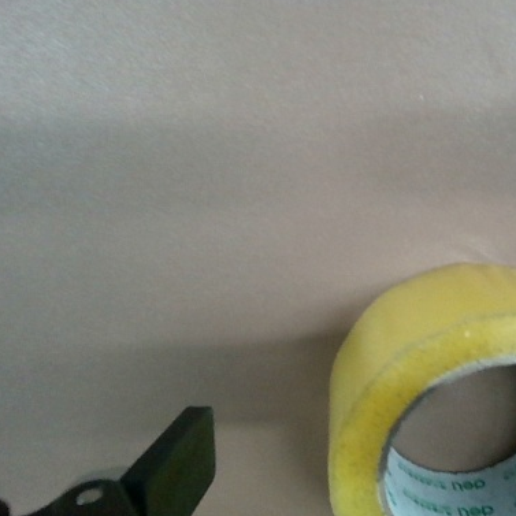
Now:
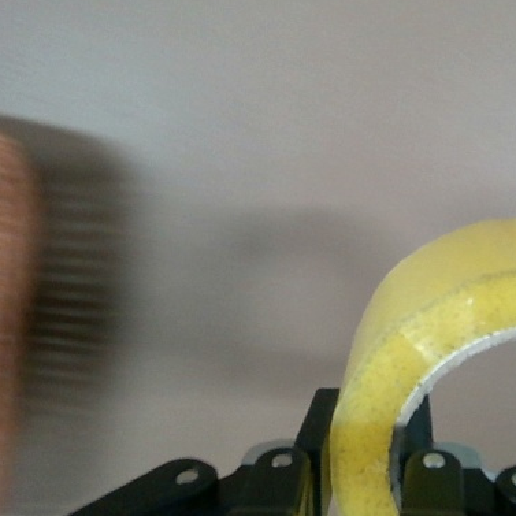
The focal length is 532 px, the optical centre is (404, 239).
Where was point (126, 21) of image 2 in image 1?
out of view
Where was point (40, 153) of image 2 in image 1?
out of view
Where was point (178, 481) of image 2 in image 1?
on the gripper
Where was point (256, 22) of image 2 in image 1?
out of view
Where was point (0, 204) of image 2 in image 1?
out of view
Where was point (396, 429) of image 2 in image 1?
moved
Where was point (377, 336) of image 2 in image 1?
moved
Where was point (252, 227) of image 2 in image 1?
out of view
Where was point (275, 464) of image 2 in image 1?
on the gripper
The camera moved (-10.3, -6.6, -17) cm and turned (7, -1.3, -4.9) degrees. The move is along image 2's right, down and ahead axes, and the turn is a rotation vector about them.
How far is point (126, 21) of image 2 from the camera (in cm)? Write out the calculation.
Same point in image 1: out of view, so can't triangulate
Depth: about 30.5 cm
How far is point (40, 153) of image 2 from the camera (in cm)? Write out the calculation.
Same point in image 1: out of view, so can't triangulate
Depth: about 30.8 cm
